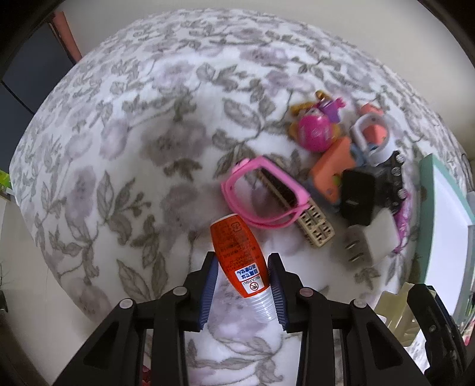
What would you say the width of the orange tube seen at (237,252) is? Answer: Roughly 2.6 centimeters.
Between the orange tube seen at (237,252) and the gold patterned comb seen at (314,228), how far is it? Answer: Roughly 6.5 centimeters.
If I'm looking through this camera, how far away is the floral blanket seen at (133,148)? Answer: Roughly 16.1 centimeters.
I'd like the distance from the camera to the orange tube seen at (237,252). Answer: Roughly 10.8 centimeters.
